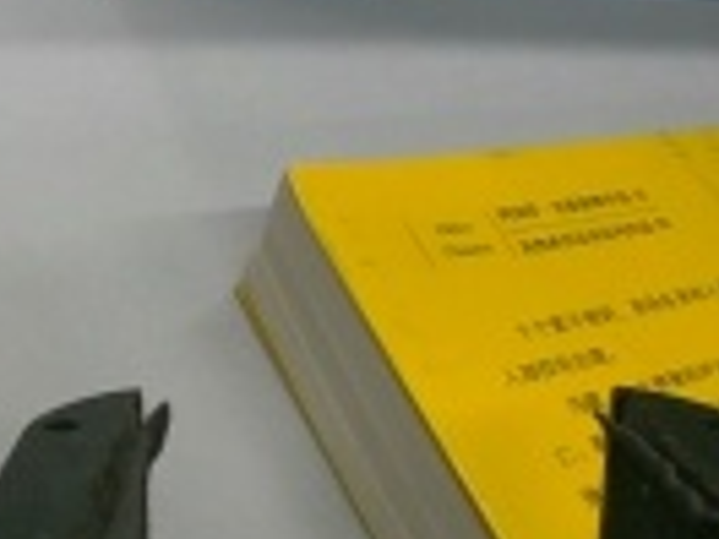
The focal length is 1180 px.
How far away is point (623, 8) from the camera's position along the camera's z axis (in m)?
0.251

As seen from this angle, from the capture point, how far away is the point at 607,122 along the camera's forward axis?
0.723 feet

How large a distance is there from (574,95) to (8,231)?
0.112m

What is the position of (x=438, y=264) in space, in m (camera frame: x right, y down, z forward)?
(0.009, 0.000, 0.146)

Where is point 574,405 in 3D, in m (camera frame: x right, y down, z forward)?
(0.025, 0.016, 0.138)

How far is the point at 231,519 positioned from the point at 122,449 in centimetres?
5.0

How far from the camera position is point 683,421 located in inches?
3.55

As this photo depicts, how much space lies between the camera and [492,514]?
123 mm

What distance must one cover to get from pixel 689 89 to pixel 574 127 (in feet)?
0.115

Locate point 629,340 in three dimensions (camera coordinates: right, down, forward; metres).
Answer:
(0.033, 0.009, 0.149)

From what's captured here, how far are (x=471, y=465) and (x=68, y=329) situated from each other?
0.179 feet

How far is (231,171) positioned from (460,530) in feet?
0.241

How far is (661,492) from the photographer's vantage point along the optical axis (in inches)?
3.30

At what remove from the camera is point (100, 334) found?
0.148 meters

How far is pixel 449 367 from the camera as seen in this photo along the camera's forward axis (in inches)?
5.30

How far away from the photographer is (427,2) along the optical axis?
22.7 centimetres

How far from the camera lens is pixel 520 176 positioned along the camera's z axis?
163 mm
